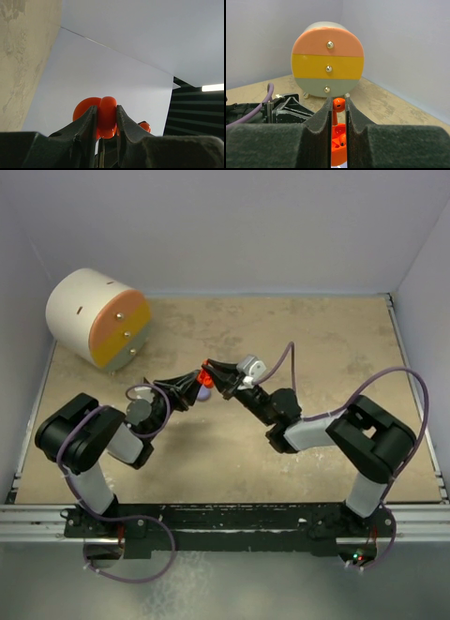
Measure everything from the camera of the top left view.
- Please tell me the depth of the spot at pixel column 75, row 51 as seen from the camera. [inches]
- 31.9 inches
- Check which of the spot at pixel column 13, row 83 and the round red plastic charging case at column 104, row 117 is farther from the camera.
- The spot at pixel column 13, row 83
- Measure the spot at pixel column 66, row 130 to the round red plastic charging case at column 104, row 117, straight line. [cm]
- 5.9 centimeters
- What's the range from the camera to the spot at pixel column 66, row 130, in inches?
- 3.1 inches
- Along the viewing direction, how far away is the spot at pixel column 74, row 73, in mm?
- 788 millimeters
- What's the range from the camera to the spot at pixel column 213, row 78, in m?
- 0.974 meters
